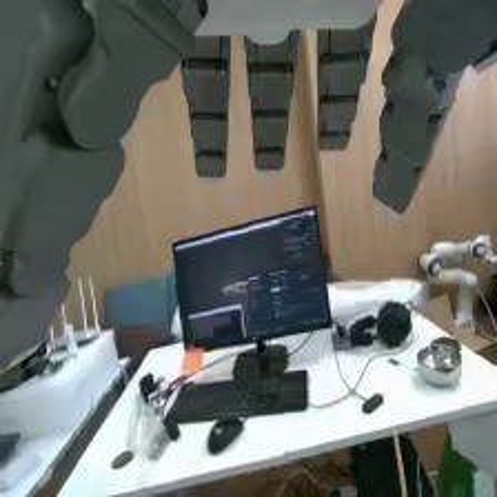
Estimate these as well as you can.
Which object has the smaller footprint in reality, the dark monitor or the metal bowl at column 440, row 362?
The metal bowl

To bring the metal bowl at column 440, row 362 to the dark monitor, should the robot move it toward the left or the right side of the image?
Left

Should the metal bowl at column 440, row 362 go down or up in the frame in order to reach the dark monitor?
Up

